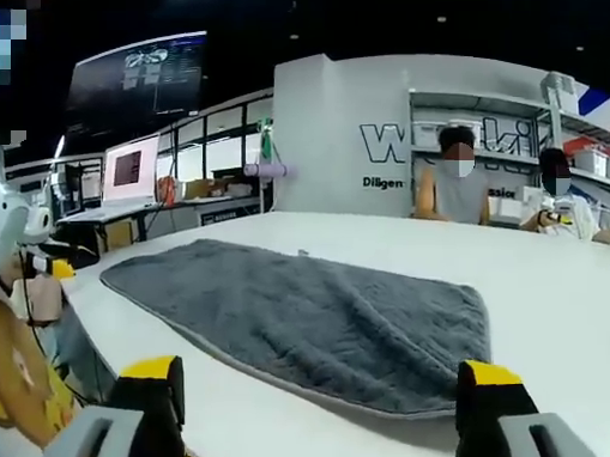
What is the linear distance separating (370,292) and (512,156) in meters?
2.210

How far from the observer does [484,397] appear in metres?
0.055

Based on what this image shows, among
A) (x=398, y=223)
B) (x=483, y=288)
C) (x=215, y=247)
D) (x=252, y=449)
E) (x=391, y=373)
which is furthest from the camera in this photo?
(x=398, y=223)

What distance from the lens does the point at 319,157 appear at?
289.3cm

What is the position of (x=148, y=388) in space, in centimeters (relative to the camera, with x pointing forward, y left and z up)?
(6.6, 6.0, -5.8)

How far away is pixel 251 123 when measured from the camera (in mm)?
3885

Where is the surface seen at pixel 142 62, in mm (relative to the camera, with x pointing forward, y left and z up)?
(629, 608, 616)

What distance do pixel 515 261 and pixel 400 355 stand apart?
19.46 inches

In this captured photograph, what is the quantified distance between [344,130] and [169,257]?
2.635 metres

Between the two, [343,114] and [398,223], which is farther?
[343,114]

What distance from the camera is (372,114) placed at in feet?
8.517

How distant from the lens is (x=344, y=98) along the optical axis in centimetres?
269.1

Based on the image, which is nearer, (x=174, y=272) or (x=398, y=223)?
(x=174, y=272)

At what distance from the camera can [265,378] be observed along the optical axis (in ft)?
0.653

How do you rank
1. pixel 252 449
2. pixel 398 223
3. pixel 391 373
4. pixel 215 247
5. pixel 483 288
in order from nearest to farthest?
pixel 252 449 < pixel 391 373 < pixel 483 288 < pixel 215 247 < pixel 398 223

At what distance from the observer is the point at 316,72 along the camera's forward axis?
271.9cm

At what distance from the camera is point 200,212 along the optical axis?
7.675 ft

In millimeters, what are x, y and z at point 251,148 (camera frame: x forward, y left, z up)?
(3944, 894, 1312)

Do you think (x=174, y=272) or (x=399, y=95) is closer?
(x=174, y=272)

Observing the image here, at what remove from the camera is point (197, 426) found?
13.7cm

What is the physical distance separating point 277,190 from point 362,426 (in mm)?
3104

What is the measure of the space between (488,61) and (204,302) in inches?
134.75

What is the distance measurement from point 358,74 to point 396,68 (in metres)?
0.455
